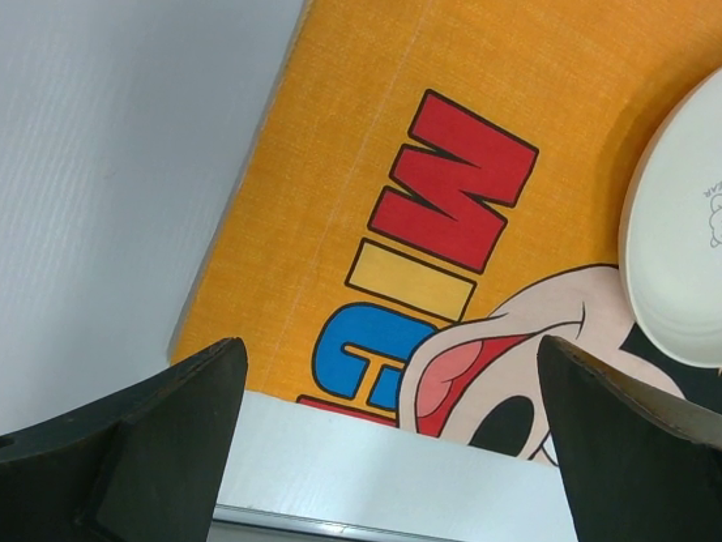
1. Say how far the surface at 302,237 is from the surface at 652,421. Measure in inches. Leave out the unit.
7.8
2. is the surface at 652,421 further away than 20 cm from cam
Nope.
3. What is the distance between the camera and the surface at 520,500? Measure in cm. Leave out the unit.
35.0
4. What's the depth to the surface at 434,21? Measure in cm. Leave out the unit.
24.2
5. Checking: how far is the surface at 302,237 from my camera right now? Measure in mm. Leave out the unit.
258
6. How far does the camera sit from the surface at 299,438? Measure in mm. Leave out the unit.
293
